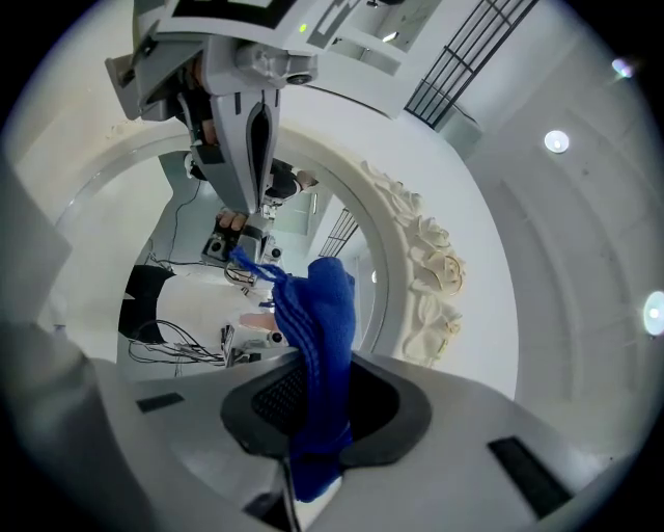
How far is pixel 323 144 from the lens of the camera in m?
0.207

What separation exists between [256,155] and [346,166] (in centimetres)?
13.8

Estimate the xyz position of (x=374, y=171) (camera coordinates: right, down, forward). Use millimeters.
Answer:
(60, -142, 202)

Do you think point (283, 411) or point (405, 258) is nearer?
point (283, 411)

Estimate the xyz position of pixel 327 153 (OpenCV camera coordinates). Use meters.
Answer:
(-0.008, -0.181, 0.211)

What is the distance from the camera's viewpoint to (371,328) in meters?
0.157

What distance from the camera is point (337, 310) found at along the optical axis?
0.094m

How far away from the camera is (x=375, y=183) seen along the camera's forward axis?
19.7 cm

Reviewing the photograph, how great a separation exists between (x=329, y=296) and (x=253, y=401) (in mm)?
67

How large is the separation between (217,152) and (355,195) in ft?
0.619

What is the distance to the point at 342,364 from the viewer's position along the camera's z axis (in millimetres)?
81

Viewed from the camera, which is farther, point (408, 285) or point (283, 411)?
point (408, 285)

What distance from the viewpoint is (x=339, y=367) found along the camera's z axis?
79mm

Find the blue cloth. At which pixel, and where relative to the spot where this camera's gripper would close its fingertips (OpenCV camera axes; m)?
(320, 326), offset (-0.001, -0.019, -0.016)

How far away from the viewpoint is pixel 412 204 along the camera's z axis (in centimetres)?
18.4

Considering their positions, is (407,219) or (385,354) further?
(407,219)

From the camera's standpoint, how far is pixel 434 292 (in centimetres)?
13.6

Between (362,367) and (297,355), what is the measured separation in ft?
0.130
